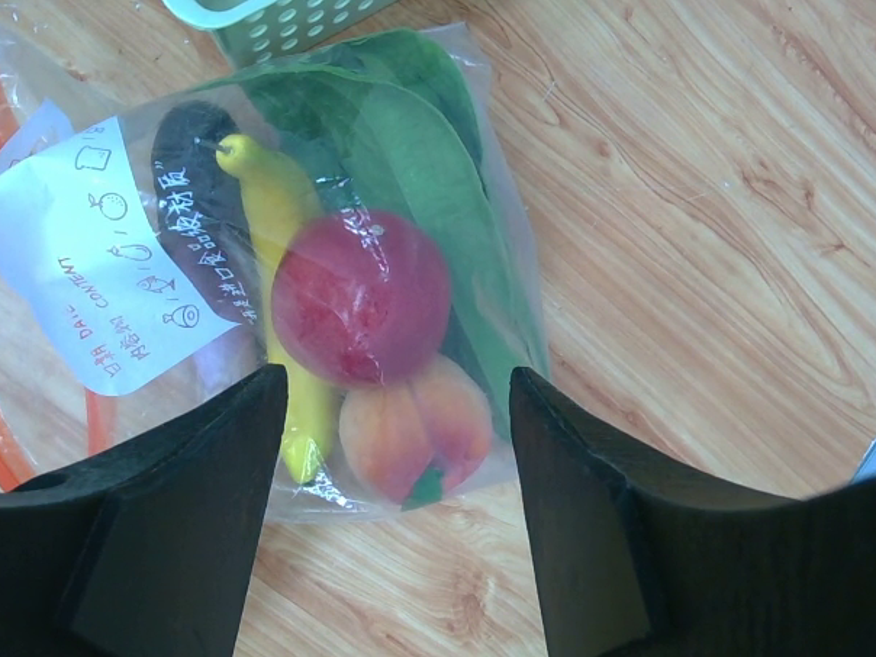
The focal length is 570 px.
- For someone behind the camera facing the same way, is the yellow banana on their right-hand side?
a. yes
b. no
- b
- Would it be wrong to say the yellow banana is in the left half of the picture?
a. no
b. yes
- a
